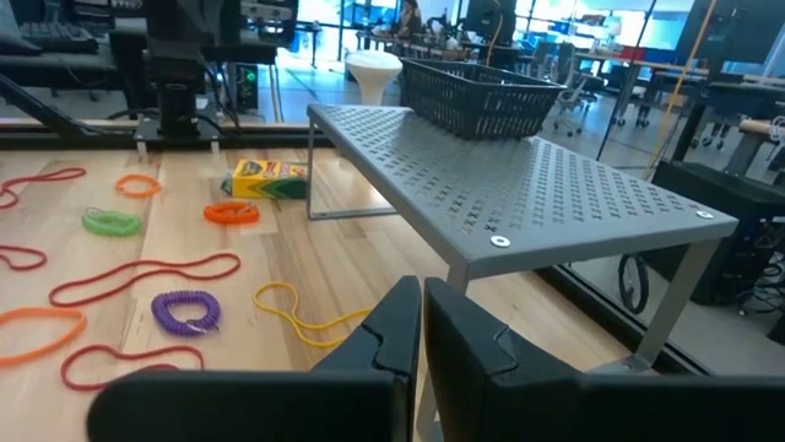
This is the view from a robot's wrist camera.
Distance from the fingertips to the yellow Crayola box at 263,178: 449 millimeters.
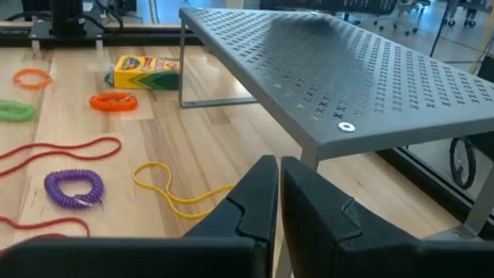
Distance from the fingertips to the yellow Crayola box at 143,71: 449 millimeters.
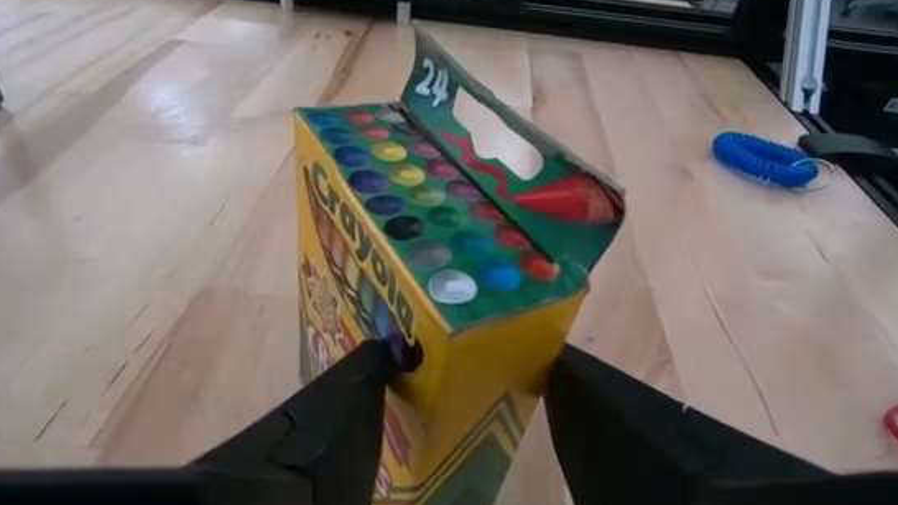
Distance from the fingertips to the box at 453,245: 31 millimeters.
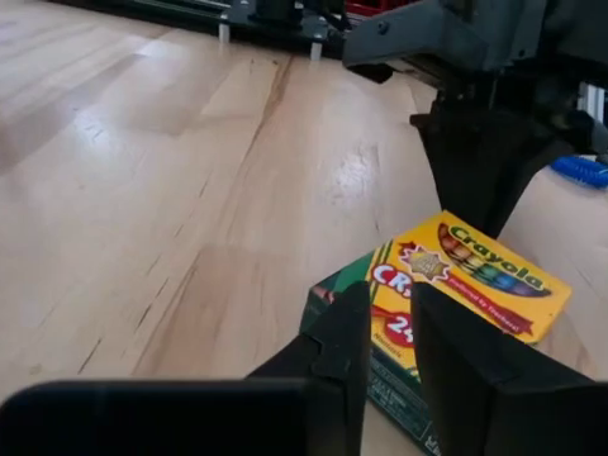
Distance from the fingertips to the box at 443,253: 81 millimeters.
